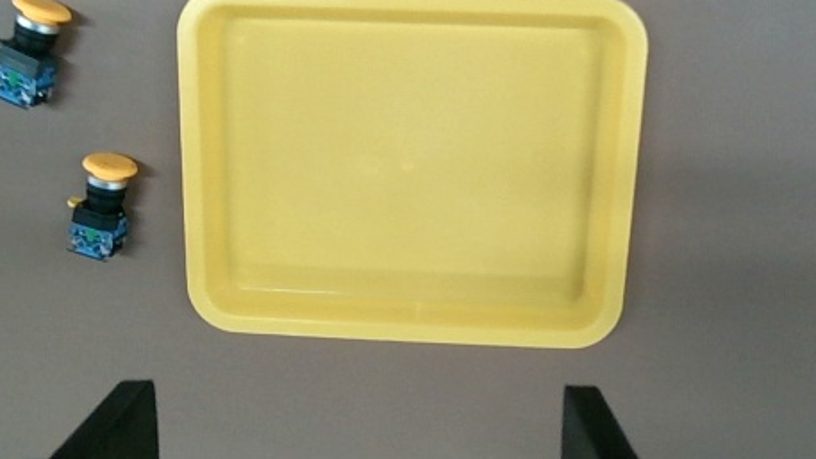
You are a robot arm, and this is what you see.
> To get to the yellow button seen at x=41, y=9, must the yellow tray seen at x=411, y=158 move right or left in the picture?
Left.
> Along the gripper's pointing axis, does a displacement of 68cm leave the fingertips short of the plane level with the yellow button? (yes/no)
No.
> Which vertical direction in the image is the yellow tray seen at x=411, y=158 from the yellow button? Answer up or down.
Down.
